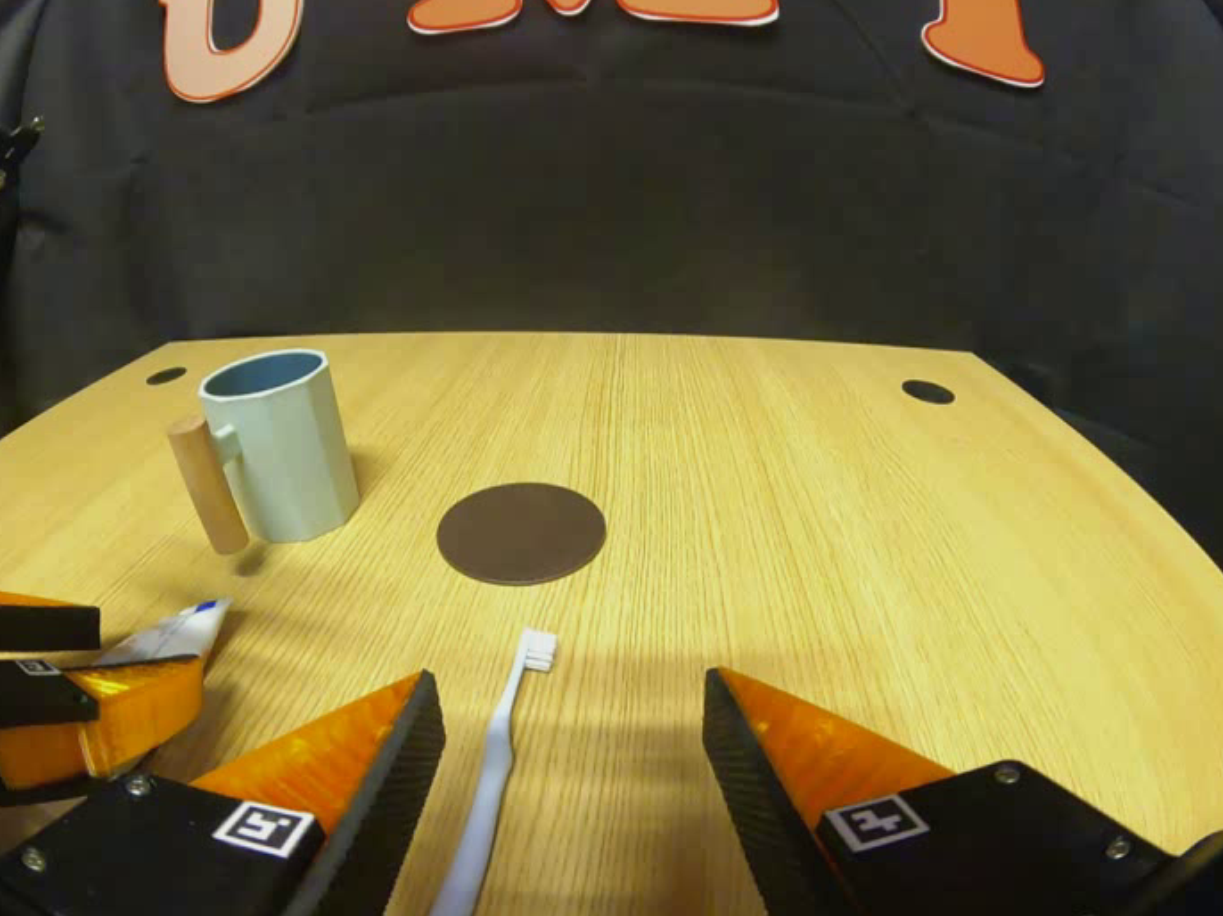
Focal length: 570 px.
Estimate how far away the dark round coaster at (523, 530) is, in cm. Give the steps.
True span ≈ 9.0 cm
Opposite edges: (437, 533), (605, 533)
Apparent span = 605 − 437 = 168 px
Depth = focal length × true span / apparent span = 570 × 9.0 / 168 = 30.5 cm
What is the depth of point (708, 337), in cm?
57.6
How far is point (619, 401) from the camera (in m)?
0.443
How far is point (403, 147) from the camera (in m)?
0.515
